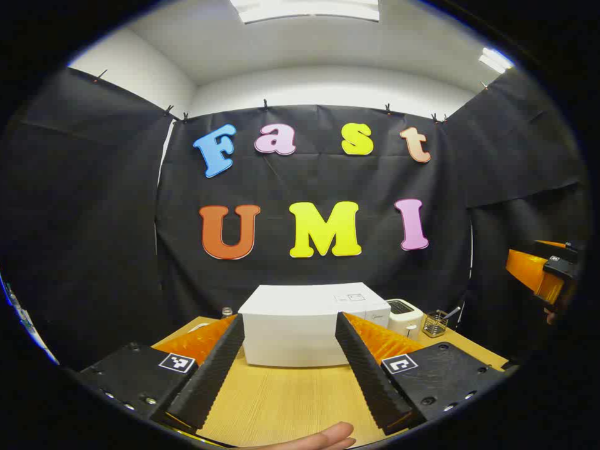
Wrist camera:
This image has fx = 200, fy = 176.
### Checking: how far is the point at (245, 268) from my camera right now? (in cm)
88 centimetres

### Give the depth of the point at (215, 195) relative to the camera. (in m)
0.93 metres

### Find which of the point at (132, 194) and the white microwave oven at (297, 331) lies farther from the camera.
the point at (132, 194)

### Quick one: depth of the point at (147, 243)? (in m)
0.76 metres

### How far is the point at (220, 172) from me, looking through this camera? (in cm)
95 centimetres

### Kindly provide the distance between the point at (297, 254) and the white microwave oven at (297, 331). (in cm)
51 centimetres

